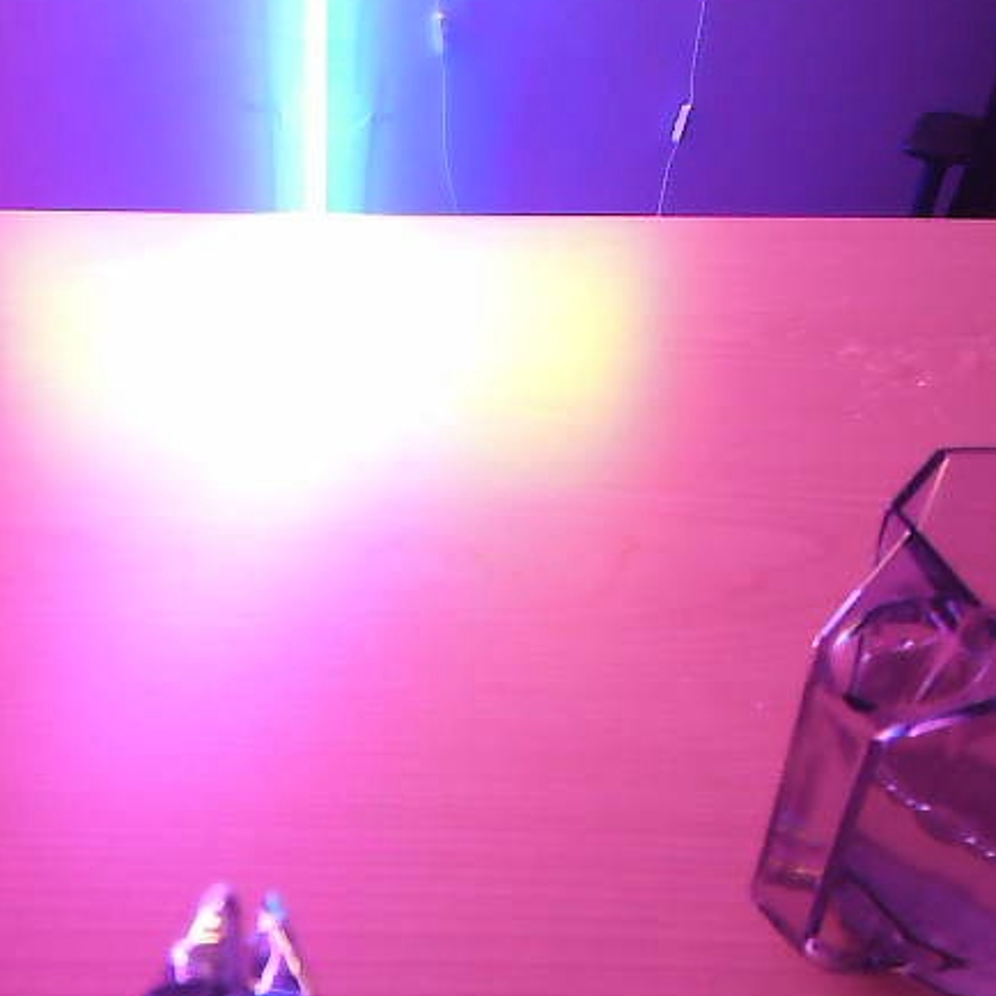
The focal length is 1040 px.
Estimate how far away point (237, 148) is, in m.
1.78
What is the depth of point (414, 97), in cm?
174.0
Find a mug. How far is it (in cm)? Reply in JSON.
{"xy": [937, 735], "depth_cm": 17.6}
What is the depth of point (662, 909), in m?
0.25
